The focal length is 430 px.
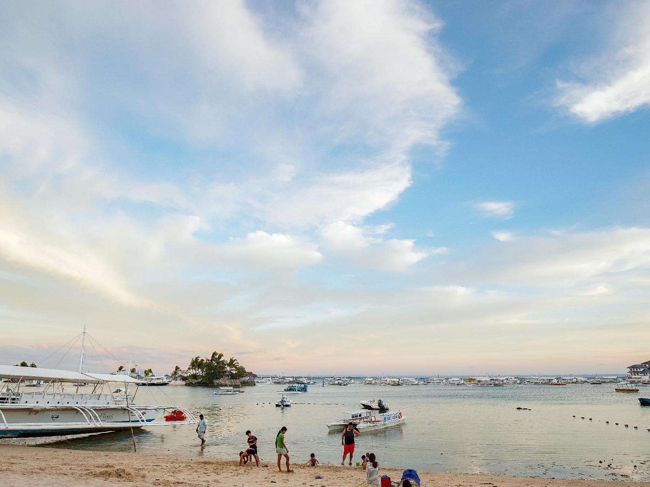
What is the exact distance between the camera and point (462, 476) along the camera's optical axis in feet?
65.3

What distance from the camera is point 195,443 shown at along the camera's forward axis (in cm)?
2878

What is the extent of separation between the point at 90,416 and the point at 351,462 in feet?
64.6

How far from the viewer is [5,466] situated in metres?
14.8

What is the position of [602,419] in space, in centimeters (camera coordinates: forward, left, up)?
(4952, -3032, -1978)

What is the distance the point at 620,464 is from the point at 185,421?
27.9 m

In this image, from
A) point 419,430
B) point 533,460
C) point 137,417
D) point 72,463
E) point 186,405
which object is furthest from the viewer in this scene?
point 186,405

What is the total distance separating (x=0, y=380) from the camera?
27874 millimetres

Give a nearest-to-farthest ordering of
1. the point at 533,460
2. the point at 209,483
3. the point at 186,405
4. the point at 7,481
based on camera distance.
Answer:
the point at 7,481
the point at 209,483
the point at 533,460
the point at 186,405

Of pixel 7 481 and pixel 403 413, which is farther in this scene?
pixel 403 413

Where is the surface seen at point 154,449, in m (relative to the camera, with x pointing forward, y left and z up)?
(26.40, 11.10, -13.45)

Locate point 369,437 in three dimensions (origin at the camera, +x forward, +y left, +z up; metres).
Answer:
(33.74, -3.38, -15.49)

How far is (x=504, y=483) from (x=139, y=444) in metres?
22.8

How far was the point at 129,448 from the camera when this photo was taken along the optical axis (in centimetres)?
2635

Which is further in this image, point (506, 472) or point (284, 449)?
point (506, 472)

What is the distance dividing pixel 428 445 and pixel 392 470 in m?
11.6

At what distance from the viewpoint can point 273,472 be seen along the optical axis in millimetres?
17766

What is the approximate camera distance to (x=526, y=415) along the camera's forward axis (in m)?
55.7

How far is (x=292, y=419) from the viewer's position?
167 ft

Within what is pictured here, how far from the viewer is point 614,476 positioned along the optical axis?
22.2 metres

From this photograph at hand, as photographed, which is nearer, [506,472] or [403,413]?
[506,472]

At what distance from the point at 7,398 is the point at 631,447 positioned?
4254 centimetres

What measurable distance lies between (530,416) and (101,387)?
4923 cm
